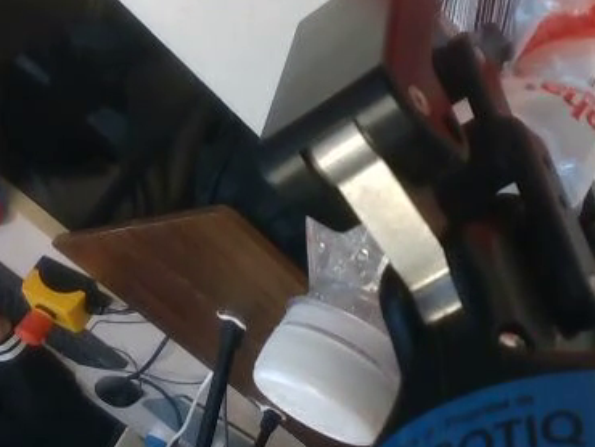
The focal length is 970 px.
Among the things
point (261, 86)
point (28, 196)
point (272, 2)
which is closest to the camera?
point (272, 2)

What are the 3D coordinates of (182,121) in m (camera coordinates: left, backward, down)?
(0.210, -1.821, -0.188)

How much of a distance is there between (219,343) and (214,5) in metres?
0.62

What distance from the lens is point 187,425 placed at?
157.1 cm

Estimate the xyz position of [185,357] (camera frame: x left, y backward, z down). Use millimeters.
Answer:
(152, -1362, 184)

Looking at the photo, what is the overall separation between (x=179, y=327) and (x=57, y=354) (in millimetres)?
538

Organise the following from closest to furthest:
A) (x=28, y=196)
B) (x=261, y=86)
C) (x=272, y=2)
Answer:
(x=272, y=2) → (x=261, y=86) → (x=28, y=196)

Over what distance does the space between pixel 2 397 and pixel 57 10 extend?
67.9cm

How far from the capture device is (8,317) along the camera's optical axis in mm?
1560

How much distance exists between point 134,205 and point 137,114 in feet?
0.57

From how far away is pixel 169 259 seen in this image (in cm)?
105.2

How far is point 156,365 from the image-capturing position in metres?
1.46

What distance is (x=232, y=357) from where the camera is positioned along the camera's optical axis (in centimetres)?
114.8

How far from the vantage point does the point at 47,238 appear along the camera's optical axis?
1249 millimetres

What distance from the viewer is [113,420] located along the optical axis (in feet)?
5.87

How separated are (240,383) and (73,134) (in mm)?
735

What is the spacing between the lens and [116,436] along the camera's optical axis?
148.6 centimetres

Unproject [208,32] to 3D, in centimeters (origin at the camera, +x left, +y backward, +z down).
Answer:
(5.5, -61.5, -11.8)

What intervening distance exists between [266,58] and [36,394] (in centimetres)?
123.8

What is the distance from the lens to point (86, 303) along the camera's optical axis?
1297 mm

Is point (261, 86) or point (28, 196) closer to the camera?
point (261, 86)
